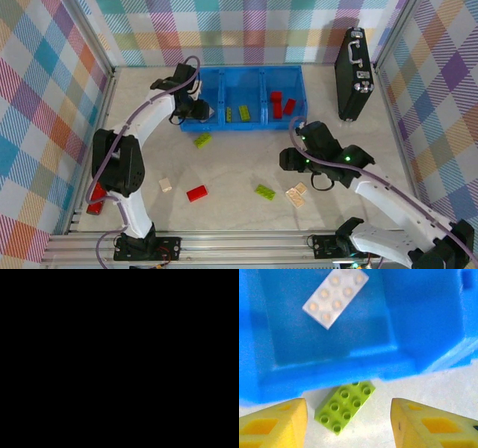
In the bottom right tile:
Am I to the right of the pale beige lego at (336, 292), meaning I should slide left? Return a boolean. true
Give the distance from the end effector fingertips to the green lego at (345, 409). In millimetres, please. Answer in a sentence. Measured from the fingertips, the green lego at (345, 409) is 101 millimetres away.
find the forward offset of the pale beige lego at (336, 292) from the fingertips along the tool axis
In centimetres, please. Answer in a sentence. Looking down the gripper's axis, the fingertips are behind the pale beige lego at (336, 292) by 10.8 centimetres.
